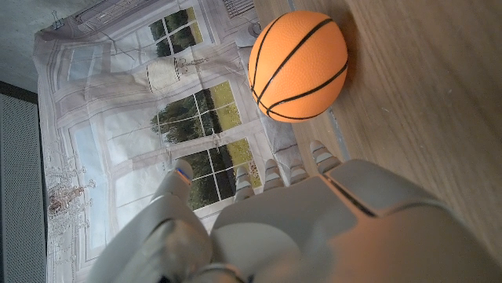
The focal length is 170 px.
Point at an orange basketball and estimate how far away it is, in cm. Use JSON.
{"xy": [296, 67], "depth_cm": 16.4}
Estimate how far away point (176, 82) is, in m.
0.610
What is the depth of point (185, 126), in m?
0.557
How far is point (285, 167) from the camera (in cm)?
51.9
